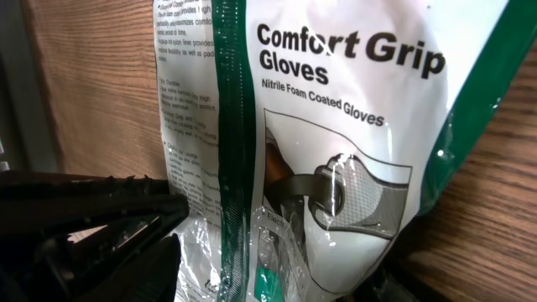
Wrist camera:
How far must the end effector travel sideways and vertically to aim directly at the packet? [inches] Tell me briefly.
Answer: Approximately 1 inch to the right and 2 inches up.
